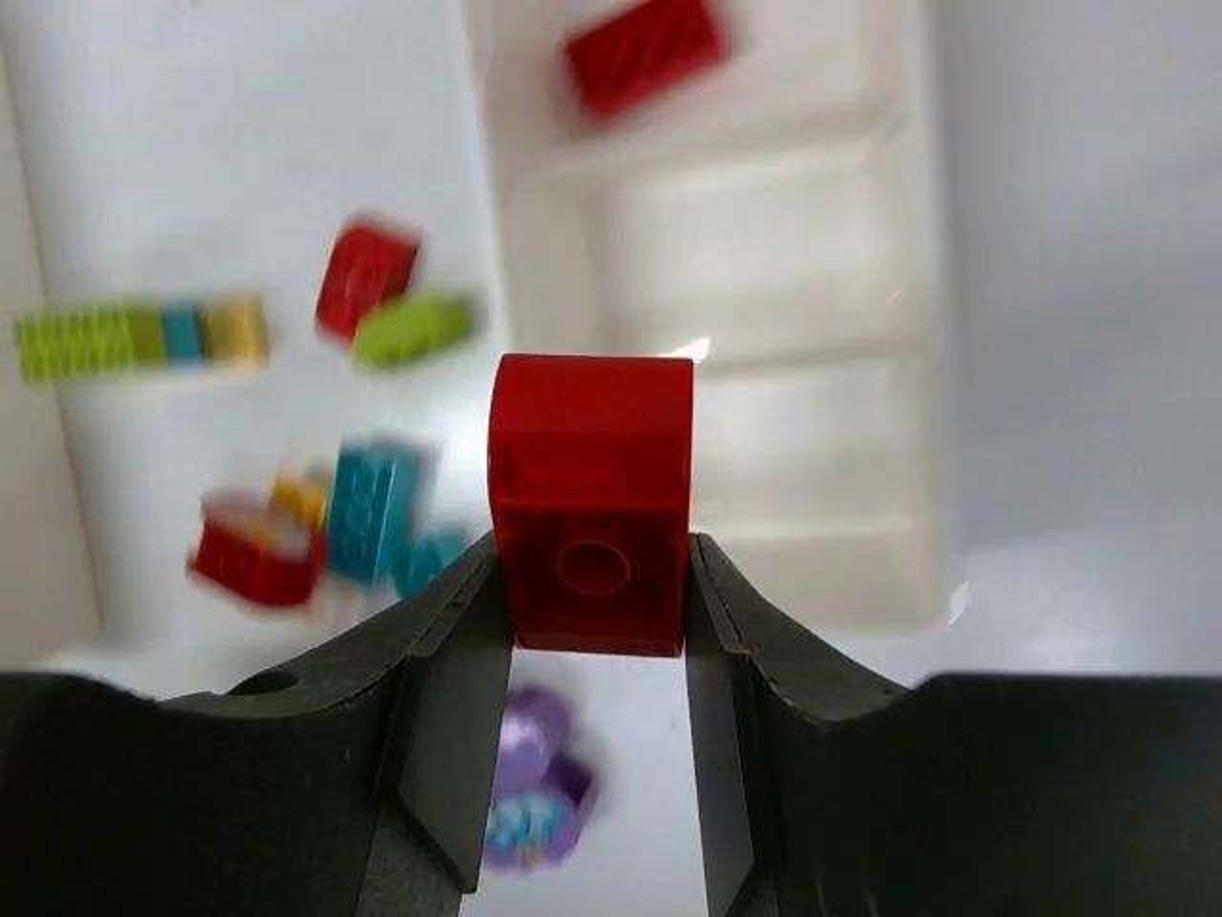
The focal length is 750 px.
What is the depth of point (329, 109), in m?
0.359
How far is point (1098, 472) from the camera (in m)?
0.304
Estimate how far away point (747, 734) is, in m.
0.066
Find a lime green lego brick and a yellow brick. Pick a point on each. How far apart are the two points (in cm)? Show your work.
Lime green lego brick: pixel (413, 325), depth: about 33.5 cm
Yellow brick: pixel (294, 495), depth: about 36.8 cm
Offset across the image: about 10.4 cm
Depth offset = 36.8 - 33.5 = 3.3 cm
Straight-line distance = sqrt(offset across the image^2 + depth offset^2) = sqrt(10.4^2 + 3.3^2) = 10.9 cm
